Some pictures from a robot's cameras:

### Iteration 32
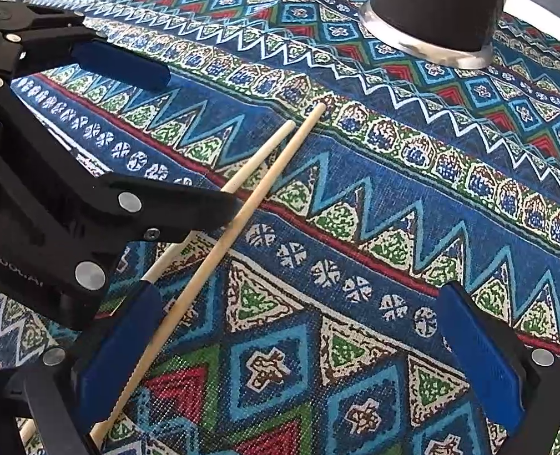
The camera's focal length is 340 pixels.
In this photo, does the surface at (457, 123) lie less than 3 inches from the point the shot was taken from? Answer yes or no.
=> No.

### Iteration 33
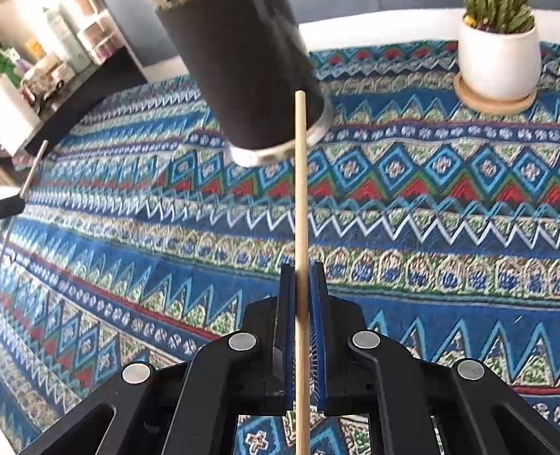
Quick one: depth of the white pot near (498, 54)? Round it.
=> 8 inches.
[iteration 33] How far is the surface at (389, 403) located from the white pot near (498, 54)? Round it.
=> 10 inches.
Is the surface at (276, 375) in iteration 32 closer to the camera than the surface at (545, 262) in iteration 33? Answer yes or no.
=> Yes.
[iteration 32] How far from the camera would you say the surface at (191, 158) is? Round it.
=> 6 inches.
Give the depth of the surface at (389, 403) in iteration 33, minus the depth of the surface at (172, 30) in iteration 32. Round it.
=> -6 inches.
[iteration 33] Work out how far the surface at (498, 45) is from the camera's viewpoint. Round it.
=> 8 inches.
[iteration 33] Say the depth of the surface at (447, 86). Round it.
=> 11 inches.
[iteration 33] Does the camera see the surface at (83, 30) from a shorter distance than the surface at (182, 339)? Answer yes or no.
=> No.
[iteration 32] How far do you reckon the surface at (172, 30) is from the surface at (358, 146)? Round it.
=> 7 inches.
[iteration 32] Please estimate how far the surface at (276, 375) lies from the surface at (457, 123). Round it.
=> 6 inches.
